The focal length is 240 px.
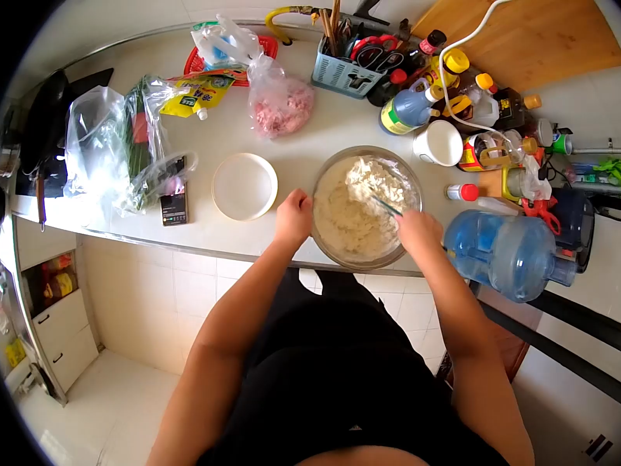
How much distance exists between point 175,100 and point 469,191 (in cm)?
69.7

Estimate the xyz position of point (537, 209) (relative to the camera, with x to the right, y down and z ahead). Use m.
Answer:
(0.663, -0.075, 0.459)

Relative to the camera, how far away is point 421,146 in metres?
0.54

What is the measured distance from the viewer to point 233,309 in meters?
0.30

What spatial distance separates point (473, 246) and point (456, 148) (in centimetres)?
25.9

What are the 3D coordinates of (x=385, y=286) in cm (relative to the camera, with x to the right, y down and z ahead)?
(47.8, 34.9, 145.4)

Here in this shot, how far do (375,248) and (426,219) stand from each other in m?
0.15

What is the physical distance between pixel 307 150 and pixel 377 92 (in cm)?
21.8

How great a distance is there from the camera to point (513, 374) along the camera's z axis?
2.00m

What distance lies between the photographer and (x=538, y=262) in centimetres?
31.5

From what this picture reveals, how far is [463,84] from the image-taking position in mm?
372

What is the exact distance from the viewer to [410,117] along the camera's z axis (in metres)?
0.41

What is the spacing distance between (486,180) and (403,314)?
123.7 centimetres

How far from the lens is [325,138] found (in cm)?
53.1

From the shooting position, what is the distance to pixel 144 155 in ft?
1.42

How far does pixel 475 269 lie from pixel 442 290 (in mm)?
307

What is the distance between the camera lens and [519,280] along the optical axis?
1.100 feet

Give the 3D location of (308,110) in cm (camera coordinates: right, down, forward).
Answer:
(-1.1, -27.0, 47.8)
